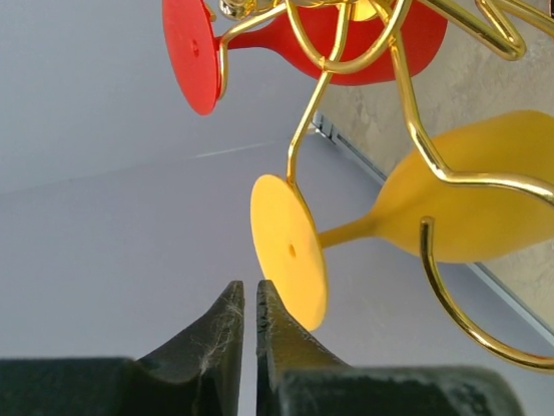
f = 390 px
Of the two, pixel (x=481, y=65) and pixel (x=225, y=361), which one is farther back? Tell me briefly.
Answer: Probably pixel (x=481, y=65).
Of the two, pixel (x=20, y=223) and pixel (x=68, y=339), which one is farther back? Tell me briefly.
Answer: Probably pixel (x=20, y=223).
Of the two, pixel (x=83, y=194) and pixel (x=248, y=157), which one is farther back? Tell me briefly.
Answer: Probably pixel (x=248, y=157).
